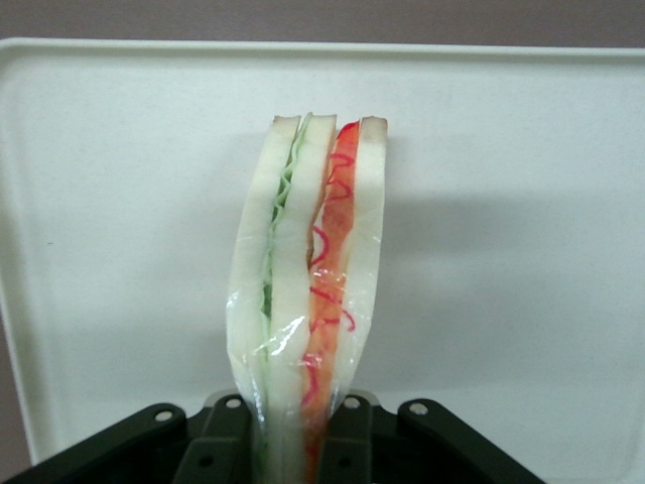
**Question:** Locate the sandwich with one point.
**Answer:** column 307, row 292

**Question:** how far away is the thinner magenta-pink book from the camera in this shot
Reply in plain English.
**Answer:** I don't see the thinner magenta-pink book anywhere in the frame.

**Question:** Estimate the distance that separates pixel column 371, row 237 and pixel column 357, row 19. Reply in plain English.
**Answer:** ~12.0 centimetres

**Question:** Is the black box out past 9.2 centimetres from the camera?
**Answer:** I can't answer that: there isn't a black box in the photo.

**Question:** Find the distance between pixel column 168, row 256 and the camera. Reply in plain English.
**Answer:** 21.1 centimetres or so.

